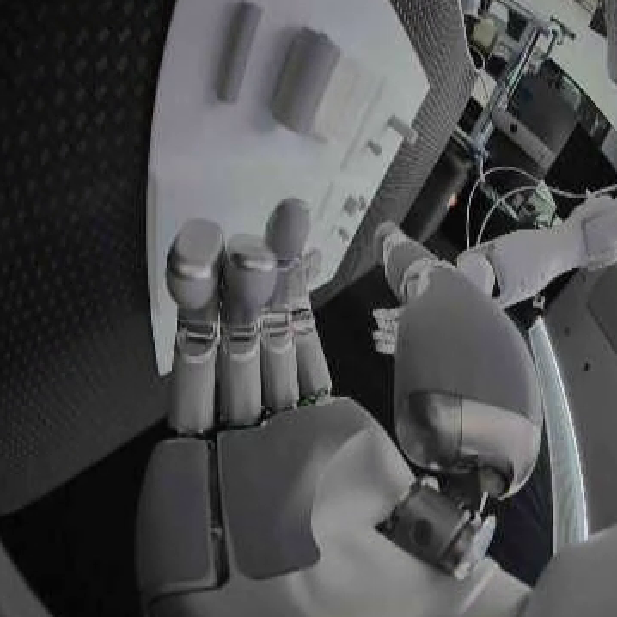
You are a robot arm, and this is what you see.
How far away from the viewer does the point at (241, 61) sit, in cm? 9.7 cm, roughly.
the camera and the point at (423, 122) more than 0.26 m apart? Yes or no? Yes.
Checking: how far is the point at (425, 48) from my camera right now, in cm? Around 20.9 cm.
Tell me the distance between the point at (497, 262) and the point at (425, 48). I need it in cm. ~33.0 cm
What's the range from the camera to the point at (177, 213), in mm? Somewhere near 156 mm.
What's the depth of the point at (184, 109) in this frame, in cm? Roughly 11.0 cm from the viewpoint.
